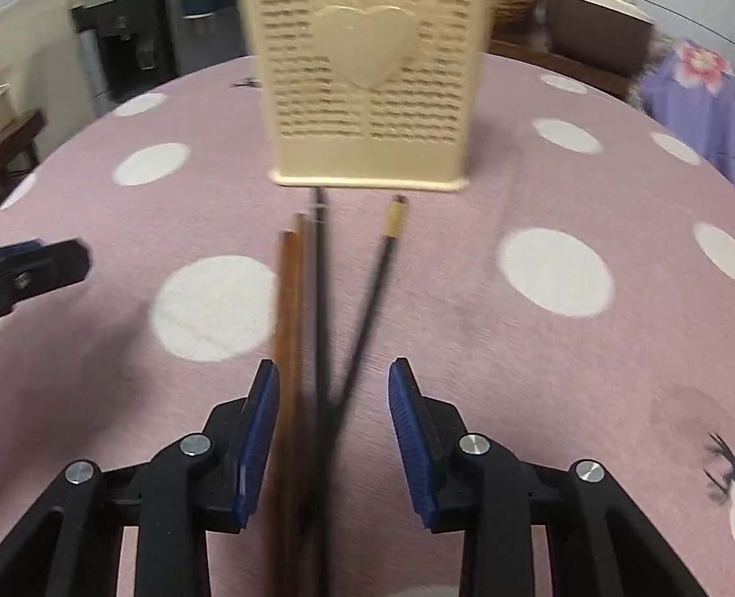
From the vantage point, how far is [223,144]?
30.6 cm

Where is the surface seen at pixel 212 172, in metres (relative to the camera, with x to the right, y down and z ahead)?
(-0.118, -0.096, 0.275)

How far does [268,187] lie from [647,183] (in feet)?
1.062

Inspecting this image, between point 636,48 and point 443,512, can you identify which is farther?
point 636,48

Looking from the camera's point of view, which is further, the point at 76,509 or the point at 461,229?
the point at 461,229

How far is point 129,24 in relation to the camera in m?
0.646

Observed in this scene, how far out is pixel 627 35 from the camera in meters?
0.468

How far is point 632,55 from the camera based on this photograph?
50.0 cm

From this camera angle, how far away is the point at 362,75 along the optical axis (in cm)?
19.6

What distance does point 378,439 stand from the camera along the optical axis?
0.482ft

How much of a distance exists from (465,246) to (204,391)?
0.156 meters

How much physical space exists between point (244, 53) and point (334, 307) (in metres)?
1.055

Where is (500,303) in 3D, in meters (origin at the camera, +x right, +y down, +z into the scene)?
(0.067, 0.003, 0.192)

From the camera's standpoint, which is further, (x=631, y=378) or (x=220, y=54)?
(x=220, y=54)

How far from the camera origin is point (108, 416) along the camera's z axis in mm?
144

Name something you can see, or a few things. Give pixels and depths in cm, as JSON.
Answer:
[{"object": "utensil holder", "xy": [371, 67], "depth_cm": 19.2}, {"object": "loose chopsticks", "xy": [317, 343], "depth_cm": 17.4}, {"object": "counter", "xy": [622, 370], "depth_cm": 16.3}]

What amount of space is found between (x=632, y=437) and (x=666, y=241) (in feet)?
0.548

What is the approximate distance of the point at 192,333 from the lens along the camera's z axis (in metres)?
0.178
